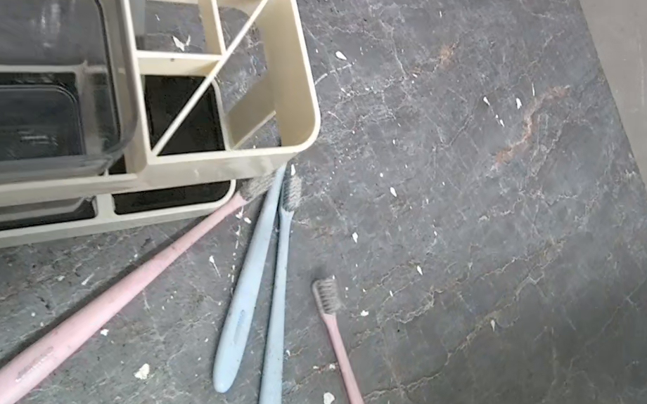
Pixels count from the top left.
Q1. Determine the distance from the spot at (x=550, y=90) to the spot at (x=460, y=375). Give it in mm.
A1. 305 mm

Q2. What distance is the spot at (x=354, y=161) from the camera at (mm)?
A2. 344 mm

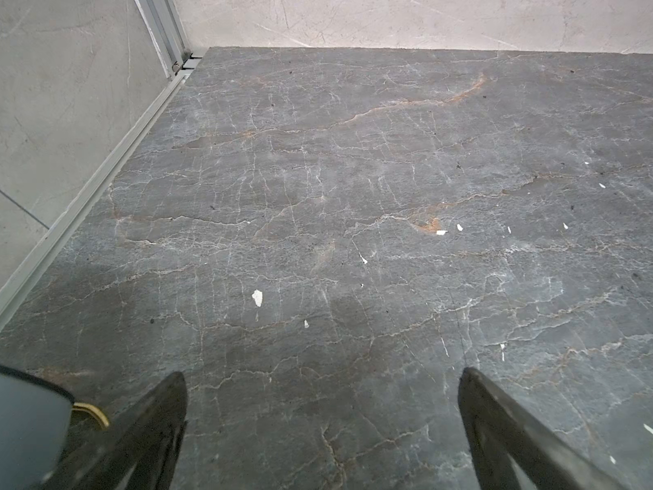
Q3. Determine the distance from the spot at (x=360, y=89) to the spot at (x=113, y=130). Give it in mm.
A3. 294 mm

Q4. What distance is the spot at (x=505, y=168) from the camera at (mm)?
A4. 224 mm

